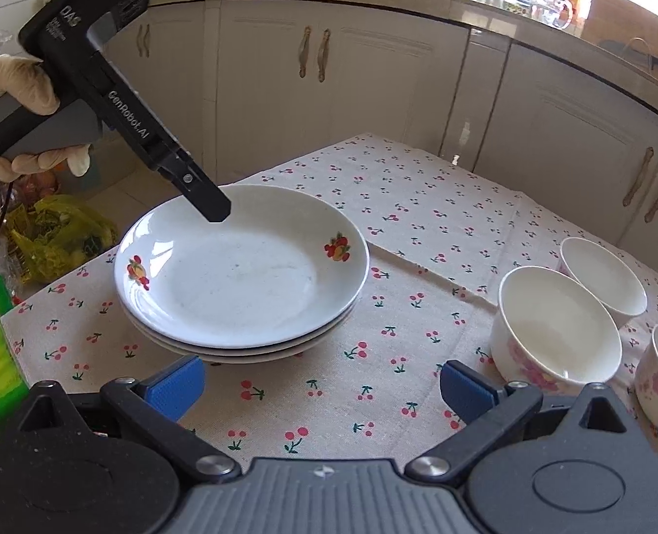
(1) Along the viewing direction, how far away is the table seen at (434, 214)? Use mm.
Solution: About 413 millimeters.
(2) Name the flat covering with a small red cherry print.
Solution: A tablecloth
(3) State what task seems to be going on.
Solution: Someone appears to be using hand-held grippers to handle the dishes on a table.
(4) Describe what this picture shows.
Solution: Hand-held grippers are held over a kitchen table with a cherry-print cloth, a stack of white plates with fruit designs, and several white bowls, with pale cabinets behind.
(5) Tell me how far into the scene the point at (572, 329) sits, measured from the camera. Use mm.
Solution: About 244 millimeters.
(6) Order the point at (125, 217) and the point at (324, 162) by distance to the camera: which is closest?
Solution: The point at (324, 162).
